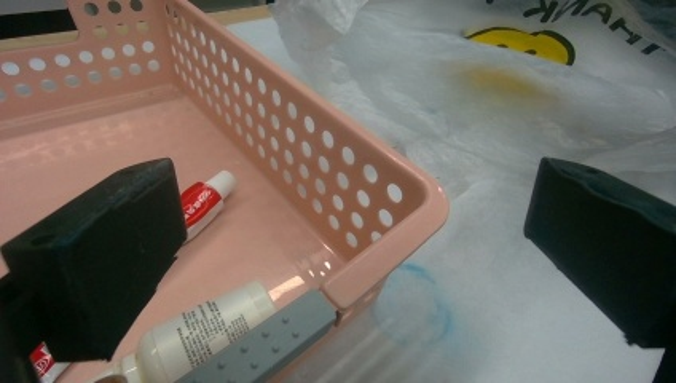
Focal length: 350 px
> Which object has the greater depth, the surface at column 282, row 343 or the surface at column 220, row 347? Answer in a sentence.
Between the surface at column 282, row 343 and the surface at column 220, row 347, the greater distance from the camera belongs to the surface at column 220, row 347.
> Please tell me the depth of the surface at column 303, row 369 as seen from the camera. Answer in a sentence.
The photo places the surface at column 303, row 369 at a depth of 16.2 centimetres.
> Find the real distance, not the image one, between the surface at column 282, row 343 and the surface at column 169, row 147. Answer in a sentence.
The actual distance between the surface at column 282, row 343 and the surface at column 169, row 147 is close to 21.2 centimetres.
